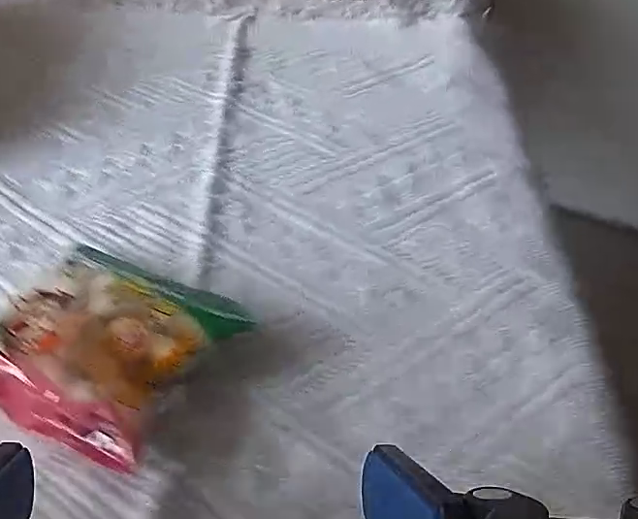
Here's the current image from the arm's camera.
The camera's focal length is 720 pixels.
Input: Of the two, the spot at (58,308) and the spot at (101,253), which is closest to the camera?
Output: The spot at (58,308).
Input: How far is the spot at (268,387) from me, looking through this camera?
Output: 21.0 centimeters.
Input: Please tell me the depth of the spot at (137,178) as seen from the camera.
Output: 27.5 centimeters.
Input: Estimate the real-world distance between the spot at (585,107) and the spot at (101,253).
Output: 99.2 centimeters.
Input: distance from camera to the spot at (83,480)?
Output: 17.8 centimeters.
